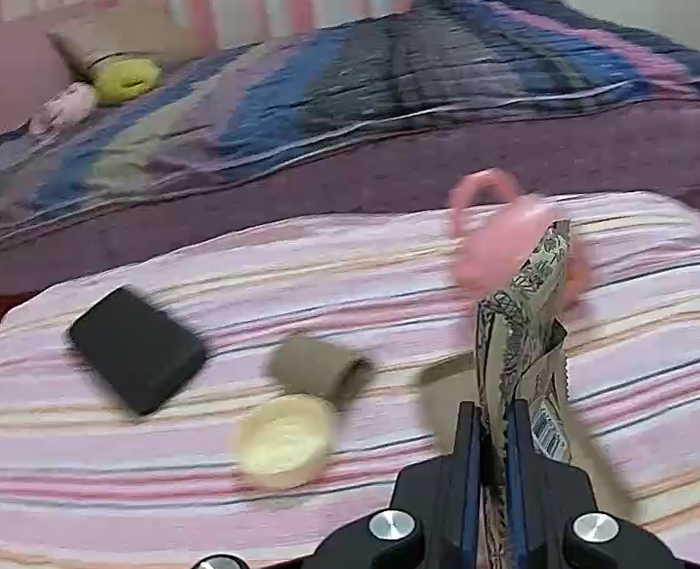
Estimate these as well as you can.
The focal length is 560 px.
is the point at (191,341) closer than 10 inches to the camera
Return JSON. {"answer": false}
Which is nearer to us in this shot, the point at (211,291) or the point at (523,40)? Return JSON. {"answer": "point at (211,291)"}
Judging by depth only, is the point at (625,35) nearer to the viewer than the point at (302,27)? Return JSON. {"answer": true}
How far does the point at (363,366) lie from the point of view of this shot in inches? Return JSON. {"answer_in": 13.9}
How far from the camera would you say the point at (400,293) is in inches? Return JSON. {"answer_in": 16.2}
